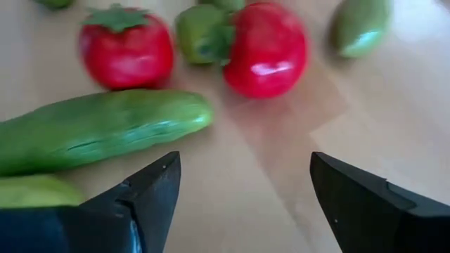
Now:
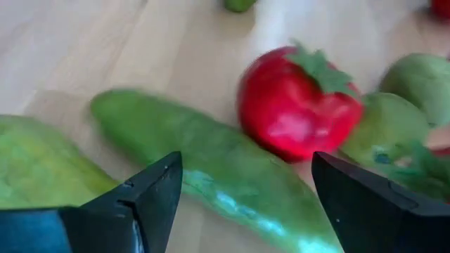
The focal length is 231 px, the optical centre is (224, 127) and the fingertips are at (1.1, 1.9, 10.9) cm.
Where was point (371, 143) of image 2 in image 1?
[191, 43]
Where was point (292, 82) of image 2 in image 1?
[104, 38]
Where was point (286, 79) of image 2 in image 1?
[99, 38]
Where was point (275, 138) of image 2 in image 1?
[123, 80]
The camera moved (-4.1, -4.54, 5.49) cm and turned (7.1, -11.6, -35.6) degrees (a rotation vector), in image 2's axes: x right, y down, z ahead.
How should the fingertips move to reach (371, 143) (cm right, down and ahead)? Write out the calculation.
Match in image 1: (191, 43)
Lens distortion: small
Without the rotation = (191, 43) rotated by (-7.1, 11.6, 35.6) degrees = (281, 82)
Disparity in x = 281 − 371 = -90 px
Pixels from centre = 281 − 224 = 57 px
Depth = (focal length × move right − pixels from centre × move ahead) ÷ disparity = (231 × (-4.1) − 57 × 5.49) ÷ (-90) = (-947.1 − 312.93) ÷ (-90) = -1260.03 ÷ (-90) = 14.0 cm
Right of the camera = (x − centre x) × depth ÷ focal length = (371 − 224) × 14.0 ÷ 231 = 8.9 cm
Down from the camera = (y − centre y) × depth ÷ focal length = (143 − 127) × 14.0 ÷ 231 = 1.0 cm
From the fingertips = (right, down, depth) − fingertips = (8.9, 1.0, 14.0) − (1.1, 1.9, 10.9) = (7.8, -0.9, 3.1) cm
Is that point where the fingertips would close? no
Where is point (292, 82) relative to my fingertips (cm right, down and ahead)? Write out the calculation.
Match in image 1: (104, 38)
Lens distortion: small
Without the rotation = (104, 38) rotated by (-7.1, 11.6, 35.6) degrees = (217, 38)
Disparity in x = 217 − 292 = -75 px
Pixels from centre = 217 − 224 = -7 px
Depth = (focal length × move right − pixels from centre × move ahead) ÷ disparity = (231 × (-4.1) − (-7) × 5.49) ÷ (-75) = (-947.1 − (-38.43)) ÷ (-75) = -908.67 ÷ (-75) = 12.1 cm
Right of the camera = (x − centre x) × depth ÷ focal length = (292 − 224) × 12.1 ÷ 231 = 3.6 cm
Down from the camera = (y − centre y) × depth ÷ focal length = (82 − 127) × 12.1 ÷ 231 = -2.4 cm
From the fingertips = (right, down, depth) − fingertips = (3.6, -2.4, 12.1) − (1.1, 1.9, 10.9) = (2.5, -4.3, 1.2) cm
Is that point where the fingertips would close? no
